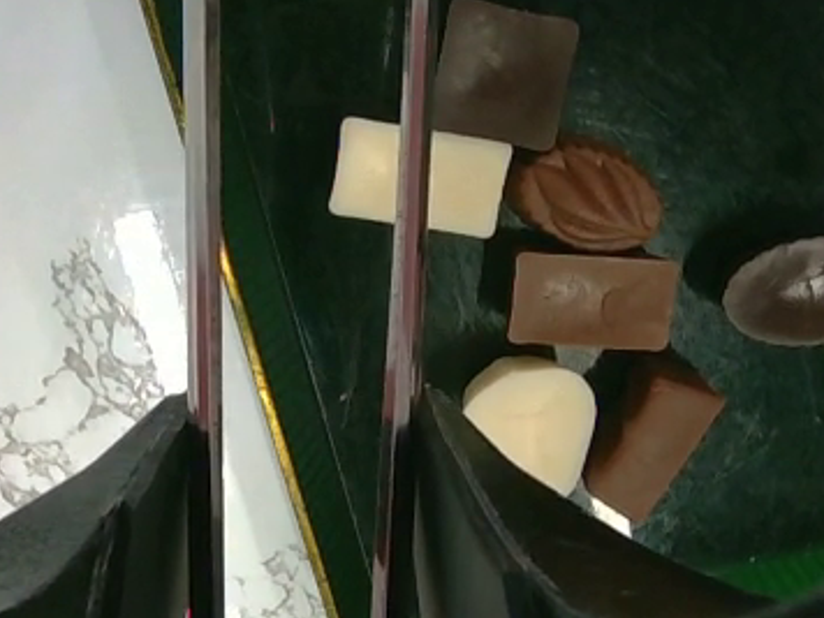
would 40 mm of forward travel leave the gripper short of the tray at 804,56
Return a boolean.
true
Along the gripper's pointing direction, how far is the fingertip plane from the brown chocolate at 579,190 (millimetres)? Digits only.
61
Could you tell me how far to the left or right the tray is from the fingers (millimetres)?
113 to the right
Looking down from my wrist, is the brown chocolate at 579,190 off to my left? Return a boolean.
false
